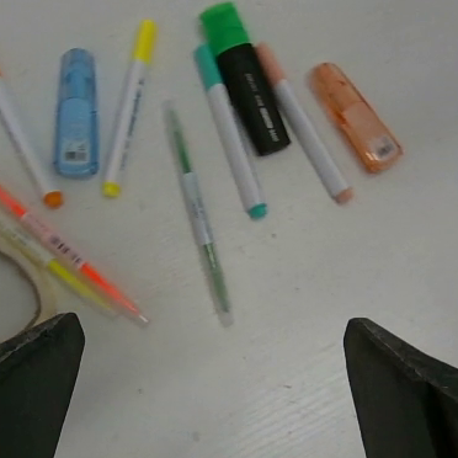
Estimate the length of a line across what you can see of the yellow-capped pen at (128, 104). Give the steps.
True size ≈ 12.3 cm
Edge pixels: (108, 196), (148, 20)
Size in pixels = √((148 - 108)² + (196 - 20)²) = 180 px
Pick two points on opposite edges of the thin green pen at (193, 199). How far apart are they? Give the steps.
True size ≈ 15.3 cm
Edge pixels: (168, 101), (226, 322)
Size in pixels = √((226 - 168)² + (322 - 101)²) = 228 px
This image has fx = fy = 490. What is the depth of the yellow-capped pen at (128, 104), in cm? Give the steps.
Depth = focal length × true size / size in pixels = 490 × 12.3 / 180 = 33.5 cm
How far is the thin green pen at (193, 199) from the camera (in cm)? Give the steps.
Depth = focal length × true size / size in pixels = 490 × 15.3 / 228 = 32.9 cm
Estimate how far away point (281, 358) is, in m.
0.316
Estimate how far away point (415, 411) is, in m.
0.093
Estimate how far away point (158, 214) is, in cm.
31.7
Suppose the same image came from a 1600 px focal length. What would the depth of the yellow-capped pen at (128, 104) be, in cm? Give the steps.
Depth = focal length × true size / size in pixels = 1600 × 12.3 / 180 = 109.3 cm
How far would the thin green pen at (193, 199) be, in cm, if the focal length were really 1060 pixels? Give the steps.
Depth = focal length × true size / size in pixels = 1060 × 15.3 / 228 = 71.1 cm
